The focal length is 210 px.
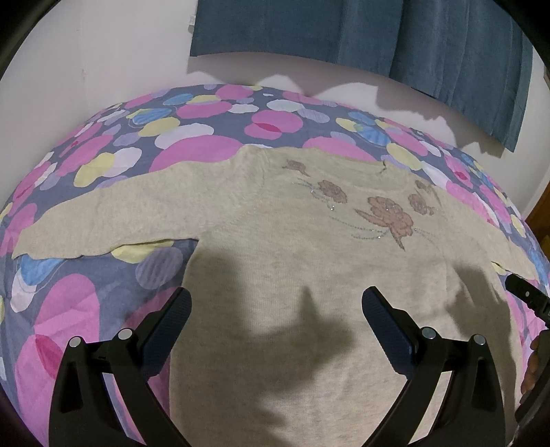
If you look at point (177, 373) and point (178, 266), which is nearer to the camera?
point (177, 373)

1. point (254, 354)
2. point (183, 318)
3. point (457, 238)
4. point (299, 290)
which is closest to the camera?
point (183, 318)

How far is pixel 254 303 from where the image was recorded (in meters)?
0.16

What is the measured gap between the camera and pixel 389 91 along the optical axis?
58.6 cm

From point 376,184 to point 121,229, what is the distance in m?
0.37

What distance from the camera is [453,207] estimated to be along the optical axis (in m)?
0.30

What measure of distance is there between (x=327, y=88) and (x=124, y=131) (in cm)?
65.8

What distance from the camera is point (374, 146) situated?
0.43 metres

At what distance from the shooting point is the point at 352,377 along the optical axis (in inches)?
4.70

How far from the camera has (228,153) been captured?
0.32 metres

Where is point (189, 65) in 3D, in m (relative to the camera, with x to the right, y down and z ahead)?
(-0.311, -0.587, 0.535)

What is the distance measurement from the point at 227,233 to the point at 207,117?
363mm

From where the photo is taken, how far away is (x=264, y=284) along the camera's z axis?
0.17 m

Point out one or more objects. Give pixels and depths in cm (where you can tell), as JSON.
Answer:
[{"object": "beige long-sleeved sweater", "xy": [292, 248], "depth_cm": 20.4}, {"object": "white wall", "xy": [103, 52]}, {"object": "teal curtain", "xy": [378, 34]}]

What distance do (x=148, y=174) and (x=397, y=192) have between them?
15.59 inches

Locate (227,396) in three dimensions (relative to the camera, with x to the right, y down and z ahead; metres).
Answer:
(-0.032, 0.111, 0.104)

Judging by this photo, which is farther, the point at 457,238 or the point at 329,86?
the point at 329,86

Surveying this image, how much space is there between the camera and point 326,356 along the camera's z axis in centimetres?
13.1
